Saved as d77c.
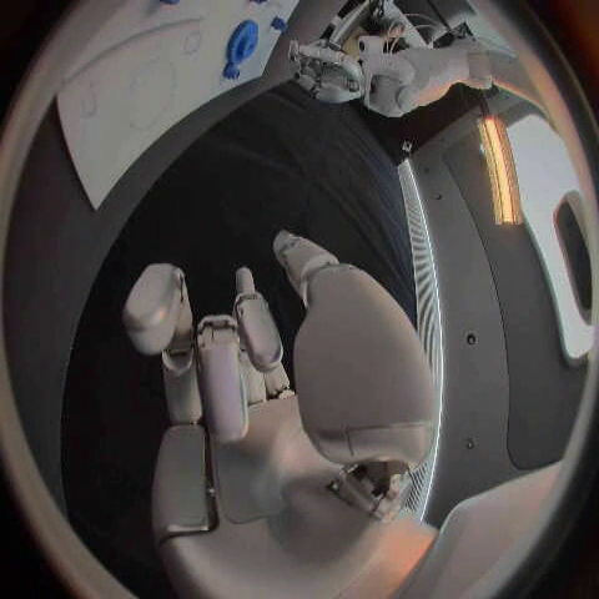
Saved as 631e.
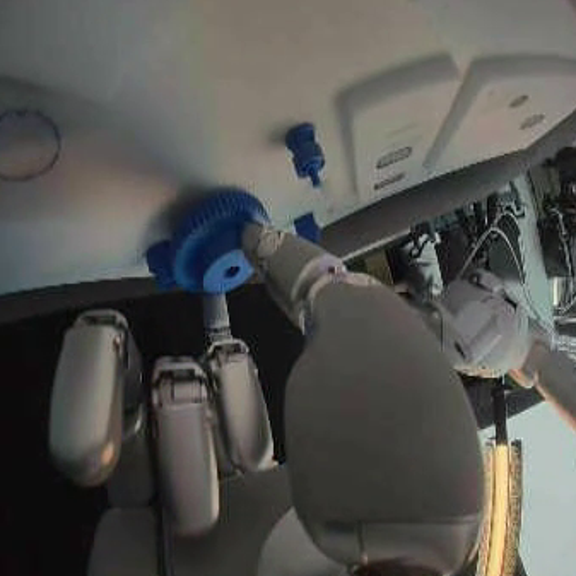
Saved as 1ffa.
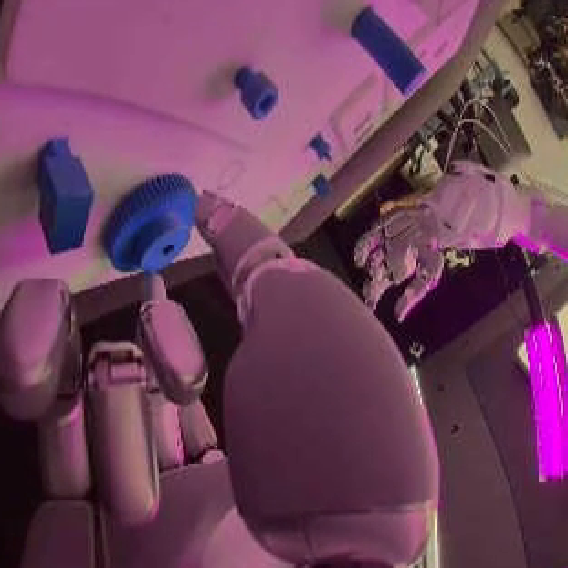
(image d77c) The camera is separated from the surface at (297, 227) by 760 mm.
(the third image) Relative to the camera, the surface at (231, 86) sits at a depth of 87 mm.
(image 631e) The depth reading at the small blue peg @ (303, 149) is 96 mm.
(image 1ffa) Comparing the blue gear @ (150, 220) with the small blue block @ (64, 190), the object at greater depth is the blue gear.
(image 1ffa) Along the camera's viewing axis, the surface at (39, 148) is 48 mm out.
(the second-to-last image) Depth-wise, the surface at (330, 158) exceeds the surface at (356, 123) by 35 mm.
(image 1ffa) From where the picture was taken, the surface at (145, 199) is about 103 mm away.
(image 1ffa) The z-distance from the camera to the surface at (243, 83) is 82 mm.
